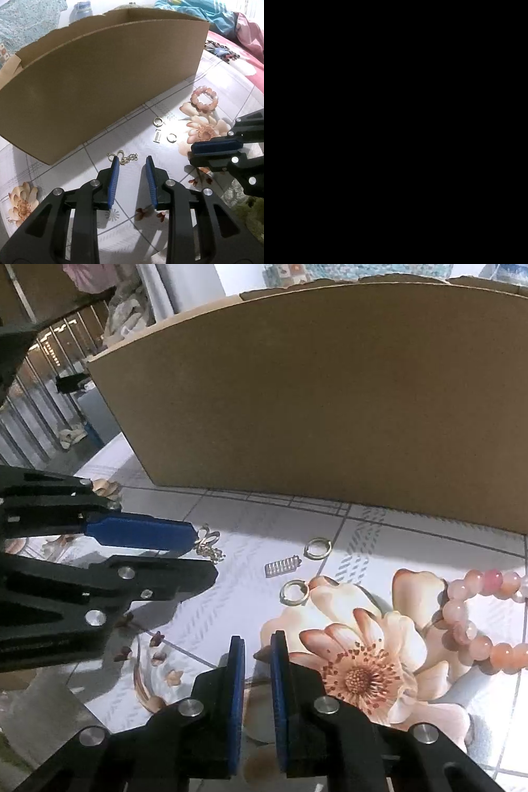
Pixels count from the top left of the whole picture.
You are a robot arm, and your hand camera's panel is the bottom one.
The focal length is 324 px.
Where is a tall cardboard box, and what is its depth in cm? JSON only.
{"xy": [363, 403], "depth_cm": 11.5}
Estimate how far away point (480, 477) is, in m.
0.113
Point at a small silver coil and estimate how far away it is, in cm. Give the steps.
Position in the image: (282, 566)
Opposite edges: (264, 573), (301, 561)
Size in the image = √((301 − 264)² + (573 − 561)²) = 39 px
Physical size ≈ 1.9 cm
Distance from the camera = focal length × physical size ÷ size in the image = 324 × 1.9 ÷ 39 = 15.8 cm
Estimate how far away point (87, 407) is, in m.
1.250
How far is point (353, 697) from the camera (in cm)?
10.9
